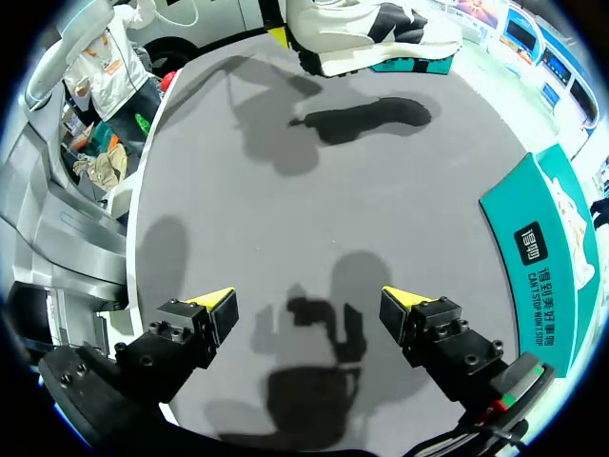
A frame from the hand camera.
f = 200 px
Of point <469, 156> and point <398, 102>, the one in front from the camera's view is point <469, 156>.
The camera depth at point <270, 369> is 7.7 inches.
Looking at point <199, 327> and point <293, 224>, what sits nearer the lens is point <199, 327>.
The z-distance from the camera to point <293, 121> is 13.4 inches.
The straight-line distance between point <199, 327> and point <469, 156> is 17.7 inches.
In camera coordinates, point <307, 297> has a depth of 9.0 inches.
Taking depth into account, point <293, 224> and point <270, 369> are 7.7 inches apart.
